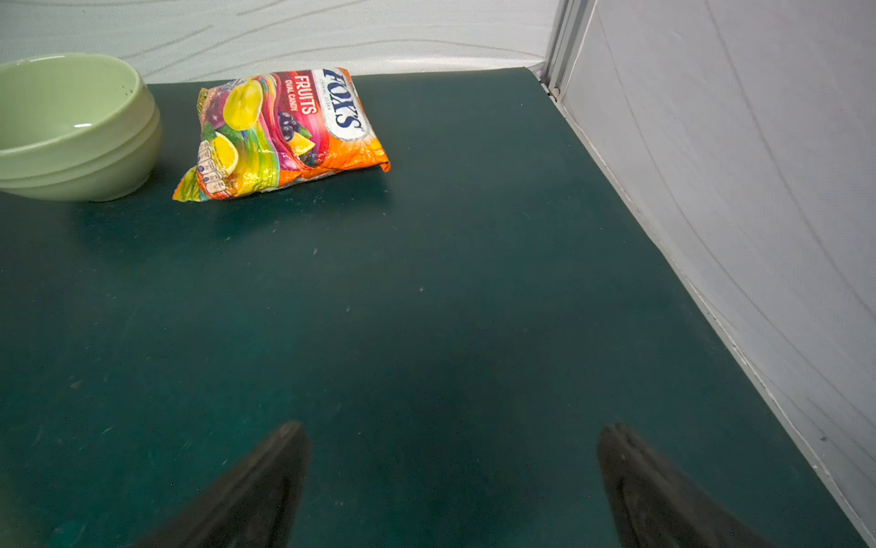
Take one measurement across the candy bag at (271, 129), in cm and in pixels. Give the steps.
Actual size ≈ 9.7 cm
Opposite edges: (262, 75), (282, 187)
Size in pixels = √((282 - 262)² + (187 - 75)²) = 114 px
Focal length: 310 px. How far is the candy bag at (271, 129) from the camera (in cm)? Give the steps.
Distance from the camera = focal length · actual size / size in pixels = 310 · 9.7 / 114 = 26.4 cm
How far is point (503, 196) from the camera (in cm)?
28.7
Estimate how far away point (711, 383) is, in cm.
20.6
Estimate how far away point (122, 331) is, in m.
0.193
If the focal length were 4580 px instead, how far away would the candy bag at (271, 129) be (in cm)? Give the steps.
Distance from the camera = focal length · actual size / size in pixels = 4580 · 9.7 / 114 = 389.7 cm
